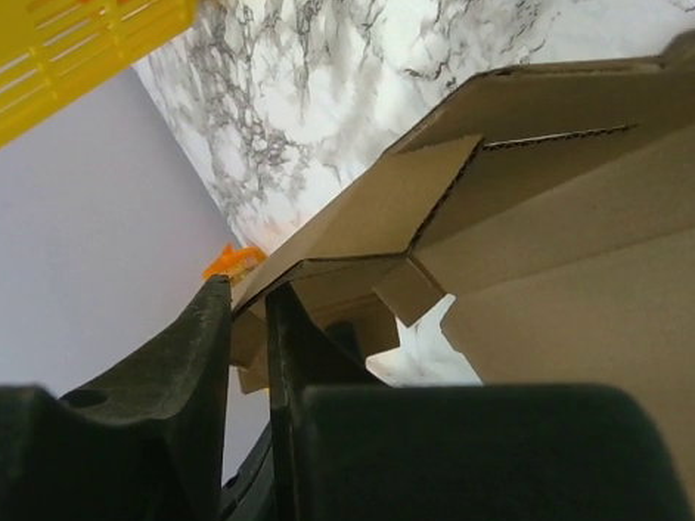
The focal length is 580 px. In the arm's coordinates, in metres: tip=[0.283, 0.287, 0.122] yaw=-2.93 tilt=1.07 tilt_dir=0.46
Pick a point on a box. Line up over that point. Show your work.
Box: at (567, 195)
Spot straight below the gripper: (560, 122)
Error right in the image ≈ 0.018 m
Error up in the image ≈ -0.006 m
Image right, in the arm's axes = (cos(yaw), sin(yaw)) = (cos(-2.93), sin(-2.93)) = (-0.978, -0.210)
Image up, in the arm's axes = (-sin(yaw), cos(yaw)) = (0.210, -0.978)
Move = error right × image right + error up × image up = 0.018 × (-0.978, -0.210) + (-0.006) × (0.210, -0.978) = (-0.019, 0.002) m
New position = tip + move = (0.283, 0.287) + (-0.019, 0.002) = (0.264, 0.289) m
Distance to move = √((-0.019)² + 0.002²) = 0.019 m
Already lined up (within 0.02 m)? 0.019 < 0.02, so yes
